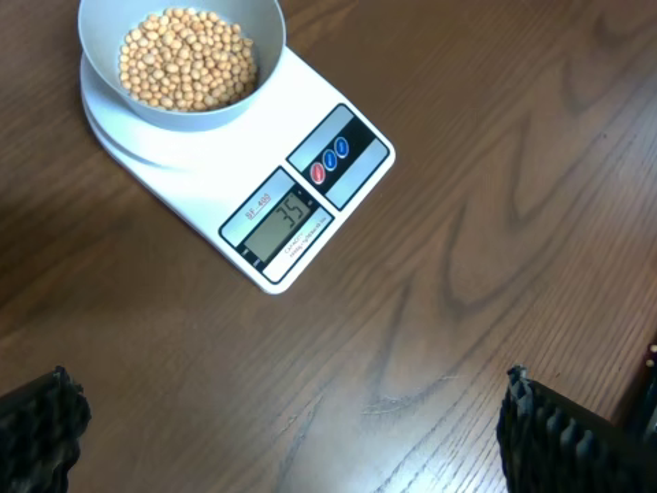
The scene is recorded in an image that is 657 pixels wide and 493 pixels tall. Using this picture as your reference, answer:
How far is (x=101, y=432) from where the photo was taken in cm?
26.8

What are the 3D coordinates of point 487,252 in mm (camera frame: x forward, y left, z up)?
(368, -128, -5)

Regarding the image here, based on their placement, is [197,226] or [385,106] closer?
[197,226]

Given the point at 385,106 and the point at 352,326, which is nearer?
the point at 352,326

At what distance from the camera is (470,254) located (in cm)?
36.3

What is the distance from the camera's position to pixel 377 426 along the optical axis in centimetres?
31.3

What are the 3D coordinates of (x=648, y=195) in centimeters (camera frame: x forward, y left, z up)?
(42.4, -29.0, 4.7)

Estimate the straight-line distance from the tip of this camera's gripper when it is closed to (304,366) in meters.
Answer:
0.221

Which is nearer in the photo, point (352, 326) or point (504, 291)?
point (352, 326)

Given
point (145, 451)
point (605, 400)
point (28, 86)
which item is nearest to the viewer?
point (145, 451)

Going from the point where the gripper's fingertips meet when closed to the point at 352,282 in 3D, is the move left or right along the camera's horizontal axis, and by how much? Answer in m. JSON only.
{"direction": "right", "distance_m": 0.025}

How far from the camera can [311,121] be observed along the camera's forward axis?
0.331 meters

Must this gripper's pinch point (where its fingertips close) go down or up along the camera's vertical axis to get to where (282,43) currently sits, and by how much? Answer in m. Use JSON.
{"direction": "up", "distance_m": 0.157}

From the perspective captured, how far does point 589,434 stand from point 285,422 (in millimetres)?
250

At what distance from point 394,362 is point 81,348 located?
0.704 ft

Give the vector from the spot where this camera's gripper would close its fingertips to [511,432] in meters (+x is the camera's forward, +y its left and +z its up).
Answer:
(0.005, -0.048, -0.007)

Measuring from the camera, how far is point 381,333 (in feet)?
1.080

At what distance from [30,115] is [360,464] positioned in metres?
0.338

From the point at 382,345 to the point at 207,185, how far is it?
6.65 inches

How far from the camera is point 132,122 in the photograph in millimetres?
278

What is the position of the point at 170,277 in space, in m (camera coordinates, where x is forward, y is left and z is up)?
(0.301, 0.110, -0.021)

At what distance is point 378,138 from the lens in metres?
0.347

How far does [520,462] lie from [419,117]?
0.328m

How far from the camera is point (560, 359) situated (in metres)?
0.361

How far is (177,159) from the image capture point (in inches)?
11.24

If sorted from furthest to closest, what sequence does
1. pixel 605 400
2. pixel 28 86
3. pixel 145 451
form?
pixel 605 400, pixel 28 86, pixel 145 451

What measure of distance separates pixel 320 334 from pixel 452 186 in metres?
0.165
